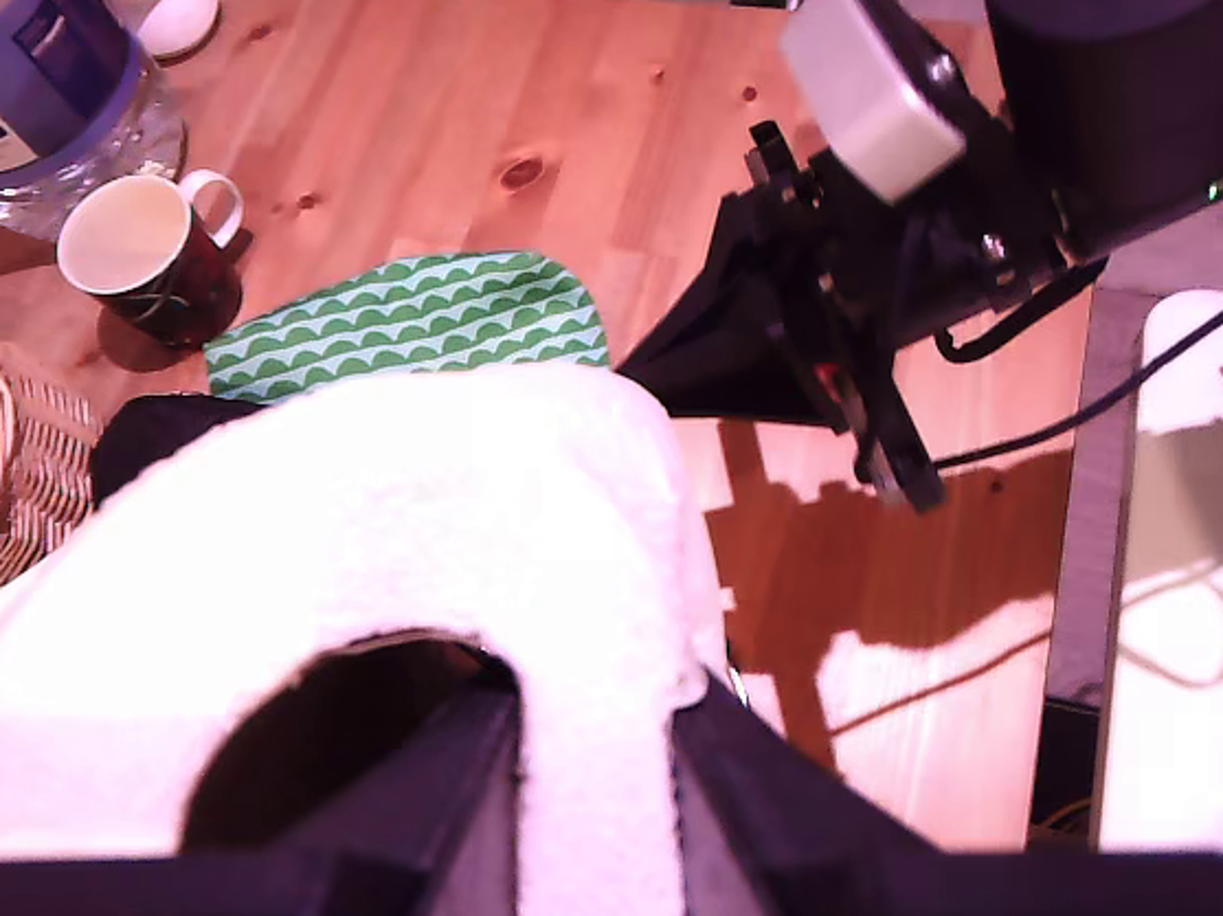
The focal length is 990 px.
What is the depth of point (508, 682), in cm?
11.4
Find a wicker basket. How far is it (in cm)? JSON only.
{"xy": [31, 493], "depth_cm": 50.0}
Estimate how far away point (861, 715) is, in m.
0.477
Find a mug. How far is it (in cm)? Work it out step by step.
Location: (139, 251)
Opposite edges: (150, 176), (150, 334)
Size in pixels = 334 - 176 = 158 px
True size ≈ 9.3 cm
Depth = focal length · true size / size in pixels = 990 · 9.3 / 158 = 58.3 cm
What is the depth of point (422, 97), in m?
0.684
